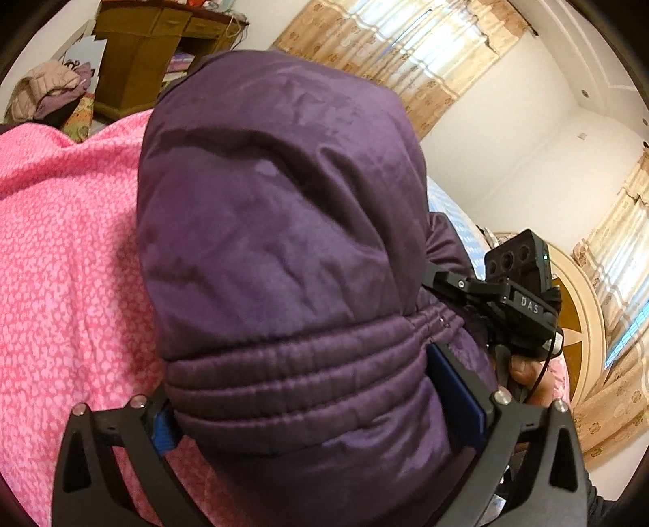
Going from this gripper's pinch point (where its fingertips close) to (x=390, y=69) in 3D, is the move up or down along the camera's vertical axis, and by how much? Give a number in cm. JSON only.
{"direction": "up", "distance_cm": 159.3}

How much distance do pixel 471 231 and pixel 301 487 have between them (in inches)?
50.23

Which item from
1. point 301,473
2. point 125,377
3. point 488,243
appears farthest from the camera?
point 488,243

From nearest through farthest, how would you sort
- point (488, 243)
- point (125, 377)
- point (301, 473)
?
point (301, 473), point (125, 377), point (488, 243)

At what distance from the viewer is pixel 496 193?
193.3 cm

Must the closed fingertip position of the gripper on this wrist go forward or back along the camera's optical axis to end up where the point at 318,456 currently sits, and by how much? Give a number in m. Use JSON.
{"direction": "back", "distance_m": 0.074}

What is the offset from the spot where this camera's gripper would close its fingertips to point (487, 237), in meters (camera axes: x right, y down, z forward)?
(1.124, -0.278, 1.200)

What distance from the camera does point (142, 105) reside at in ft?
2.861

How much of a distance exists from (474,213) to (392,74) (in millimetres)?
1612

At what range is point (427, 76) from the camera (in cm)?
132.1

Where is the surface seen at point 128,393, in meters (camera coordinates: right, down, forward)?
(-0.085, 0.054, 0.078)

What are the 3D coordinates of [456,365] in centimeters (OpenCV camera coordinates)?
(5.5, 3.6, 8.1)

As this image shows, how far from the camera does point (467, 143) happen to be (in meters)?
1.691

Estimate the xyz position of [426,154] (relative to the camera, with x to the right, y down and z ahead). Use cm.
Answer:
(98.2, -106.3, 186.0)

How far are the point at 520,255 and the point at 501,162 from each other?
2.486m

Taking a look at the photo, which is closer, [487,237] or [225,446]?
[225,446]

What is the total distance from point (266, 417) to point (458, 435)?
7.1 centimetres

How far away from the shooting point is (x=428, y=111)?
1.542 meters

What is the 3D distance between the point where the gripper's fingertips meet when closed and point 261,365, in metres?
0.077

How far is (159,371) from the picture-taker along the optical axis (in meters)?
0.094

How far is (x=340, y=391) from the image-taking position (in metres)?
0.061

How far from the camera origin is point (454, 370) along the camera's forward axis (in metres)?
0.080

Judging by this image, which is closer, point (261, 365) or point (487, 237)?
point (261, 365)

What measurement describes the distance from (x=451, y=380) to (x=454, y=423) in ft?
0.060

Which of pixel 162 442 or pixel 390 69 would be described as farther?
pixel 390 69

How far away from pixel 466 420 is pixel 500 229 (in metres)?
2.357

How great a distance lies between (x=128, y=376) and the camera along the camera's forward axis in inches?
3.26
